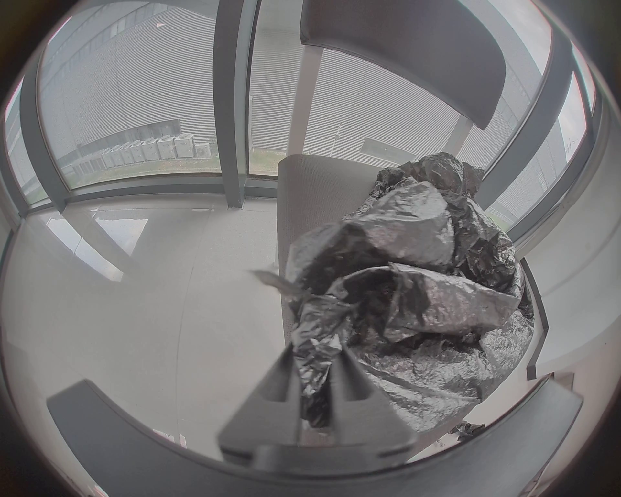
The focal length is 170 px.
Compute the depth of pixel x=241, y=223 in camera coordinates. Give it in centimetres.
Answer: 67.7 cm
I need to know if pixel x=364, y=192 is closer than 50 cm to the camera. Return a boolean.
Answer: true
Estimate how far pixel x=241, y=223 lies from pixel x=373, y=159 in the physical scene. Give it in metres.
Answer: 0.673 m
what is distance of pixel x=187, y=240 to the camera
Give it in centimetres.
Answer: 58.0 cm
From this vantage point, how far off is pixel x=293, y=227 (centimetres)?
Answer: 15.1 cm
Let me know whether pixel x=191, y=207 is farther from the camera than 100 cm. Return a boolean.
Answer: false
